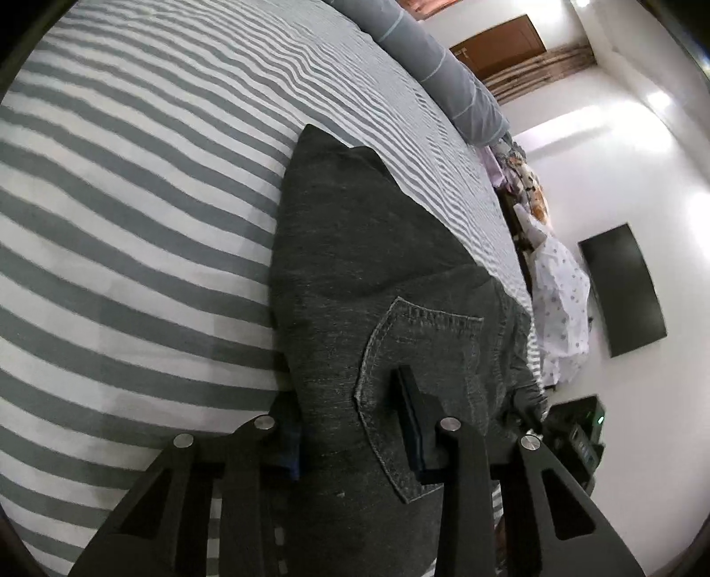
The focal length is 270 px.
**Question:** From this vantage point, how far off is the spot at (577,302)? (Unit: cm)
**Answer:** 134.8 cm

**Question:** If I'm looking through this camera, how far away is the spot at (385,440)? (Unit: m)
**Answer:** 0.102 m

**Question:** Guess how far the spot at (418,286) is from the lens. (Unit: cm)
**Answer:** 15.2 cm

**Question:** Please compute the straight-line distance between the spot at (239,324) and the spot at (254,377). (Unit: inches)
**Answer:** 0.8 in

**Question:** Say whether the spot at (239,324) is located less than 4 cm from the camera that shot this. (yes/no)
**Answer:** No

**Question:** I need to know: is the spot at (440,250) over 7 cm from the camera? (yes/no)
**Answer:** Yes

